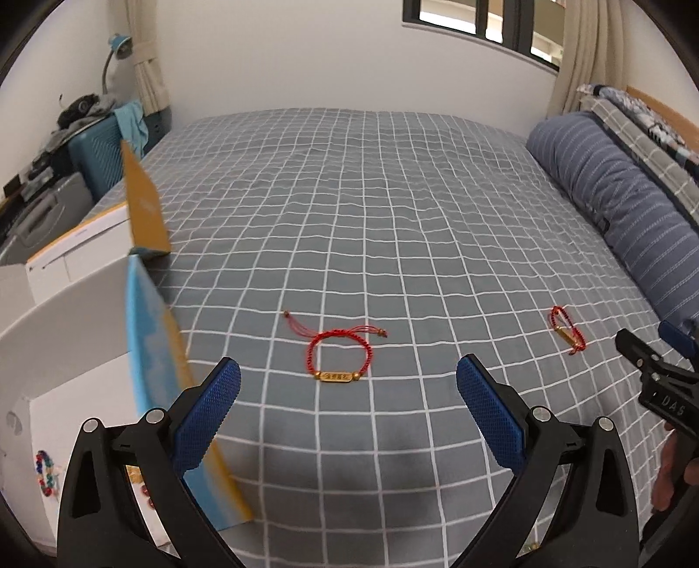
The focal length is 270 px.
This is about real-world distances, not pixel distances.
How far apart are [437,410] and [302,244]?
28.8cm

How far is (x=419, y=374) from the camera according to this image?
0.814ft

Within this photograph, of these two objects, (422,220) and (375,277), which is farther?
(422,220)

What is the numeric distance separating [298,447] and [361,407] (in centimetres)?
6.7

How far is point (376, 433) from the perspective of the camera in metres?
0.21

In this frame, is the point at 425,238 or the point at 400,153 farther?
the point at 400,153

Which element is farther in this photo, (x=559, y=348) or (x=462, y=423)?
(x=559, y=348)

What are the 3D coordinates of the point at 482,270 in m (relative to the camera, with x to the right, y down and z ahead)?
(0.202, -0.025, 0.368)

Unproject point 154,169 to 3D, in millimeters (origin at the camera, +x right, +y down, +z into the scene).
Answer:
(-628, -383, 646)

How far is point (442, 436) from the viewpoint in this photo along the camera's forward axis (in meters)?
0.20

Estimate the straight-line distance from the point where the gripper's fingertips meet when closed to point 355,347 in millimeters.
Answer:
143

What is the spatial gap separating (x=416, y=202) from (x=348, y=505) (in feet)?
1.65

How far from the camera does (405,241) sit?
409 mm

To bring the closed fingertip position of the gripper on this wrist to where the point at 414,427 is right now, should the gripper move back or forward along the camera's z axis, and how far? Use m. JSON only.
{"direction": "forward", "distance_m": 0.079}

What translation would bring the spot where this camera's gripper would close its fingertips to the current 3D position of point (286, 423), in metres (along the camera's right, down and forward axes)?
(-0.054, 0.085, 0.080)

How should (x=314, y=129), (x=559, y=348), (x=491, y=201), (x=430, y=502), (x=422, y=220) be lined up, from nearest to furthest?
(x=430, y=502), (x=559, y=348), (x=422, y=220), (x=491, y=201), (x=314, y=129)

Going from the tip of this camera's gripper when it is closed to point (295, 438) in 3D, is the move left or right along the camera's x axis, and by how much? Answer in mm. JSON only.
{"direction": "left", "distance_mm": 44}

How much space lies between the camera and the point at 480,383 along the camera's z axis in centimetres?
8.8

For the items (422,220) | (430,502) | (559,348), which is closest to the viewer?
(430,502)

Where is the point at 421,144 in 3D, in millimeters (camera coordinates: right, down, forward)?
(225, -433, 714)

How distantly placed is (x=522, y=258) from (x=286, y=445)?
17.82 inches

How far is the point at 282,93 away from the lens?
81.2 cm

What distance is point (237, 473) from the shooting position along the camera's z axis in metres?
0.17

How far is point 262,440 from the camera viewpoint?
0.646 ft

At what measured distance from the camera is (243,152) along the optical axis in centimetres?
68.0

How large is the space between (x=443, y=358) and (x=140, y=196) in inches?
15.40

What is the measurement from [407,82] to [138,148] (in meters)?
1.04
